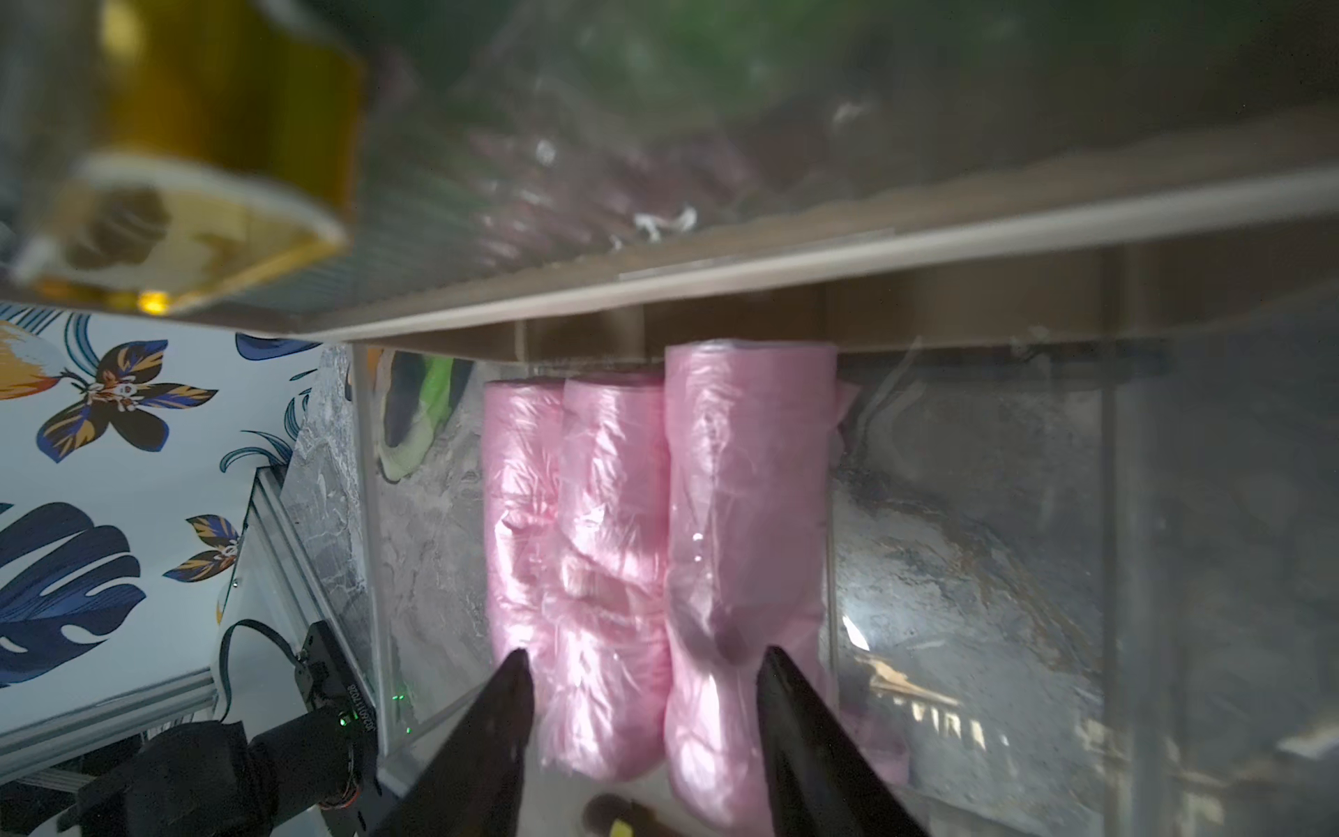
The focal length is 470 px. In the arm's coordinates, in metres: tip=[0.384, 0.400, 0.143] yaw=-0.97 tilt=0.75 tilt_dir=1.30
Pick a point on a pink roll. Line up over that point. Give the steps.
Pink roll: pixel (602, 727)
Where the gripper would land: (677, 657)
Error right in the image ≈ -0.020 m
Error up in the image ≈ -0.019 m
Image right, in the arm's axes = (cos(yaw), sin(yaw)) = (cos(-0.97), sin(-0.97)) = (0.565, -0.825)
Image up, in the arm's axes = (-sin(yaw), cos(yaw)) = (0.825, 0.565)
Move = error right · image right + error up · image up = -0.020 · (0.565, -0.825) + (-0.019) · (0.825, 0.565) = (-0.027, 0.006) m
Goal = tip + move = (0.384, 0.400) + (-0.027, 0.006) = (0.357, 0.406) m
Length of the move = √((-0.027)² + 0.006²) = 0.028 m
Already lined up (within 0.02 m)? 0.028 ≥ 0.02, so no
